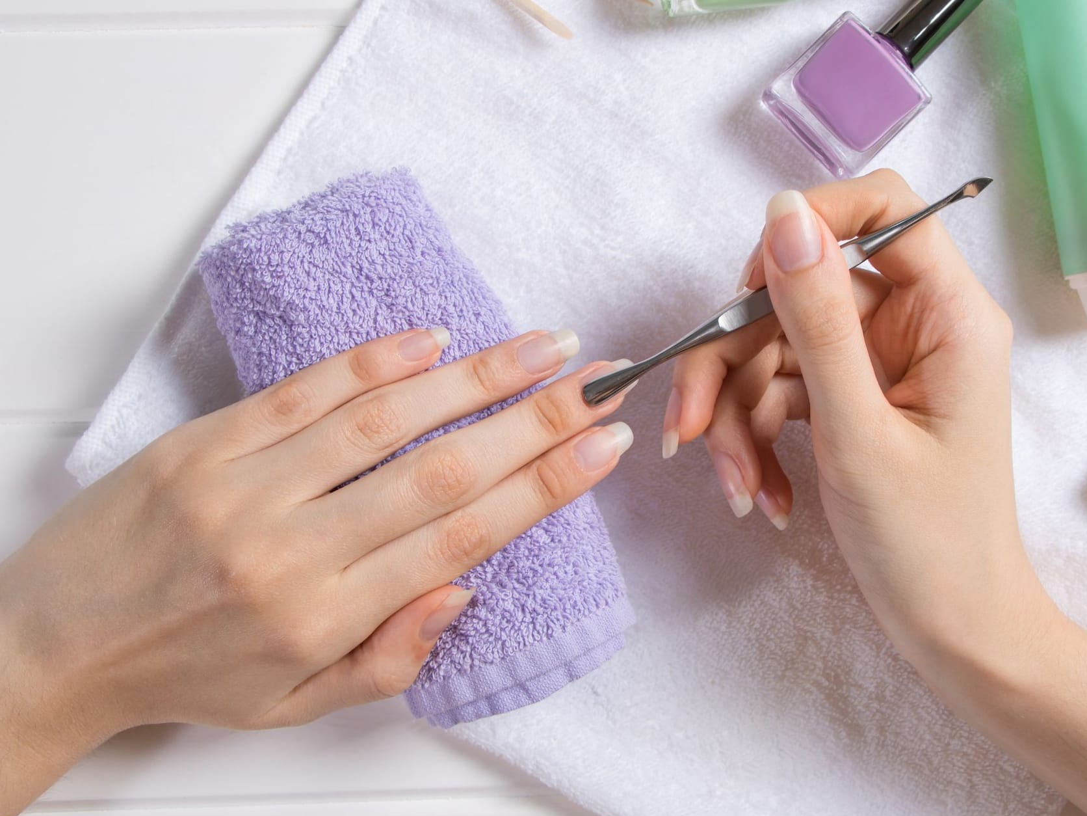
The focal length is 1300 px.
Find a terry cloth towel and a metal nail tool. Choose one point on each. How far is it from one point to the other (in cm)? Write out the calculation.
Terry cloth towel: pixel (382, 293), depth ≈ 32.5 cm
Metal nail tool: pixel (762, 300), depth ≈ 33.1 cm
Gap across the image ≈ 9.5 cm
Depth gap = 33.1 - 32.5 = 0.6 cm
Total distance = sqrt(gap across the image^2 + depth gap^2) = sqrt(9.5^2 + 0.6^2) = 9.5 cm
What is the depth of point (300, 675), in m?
0.332
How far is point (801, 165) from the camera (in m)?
0.377
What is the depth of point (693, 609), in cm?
37.4
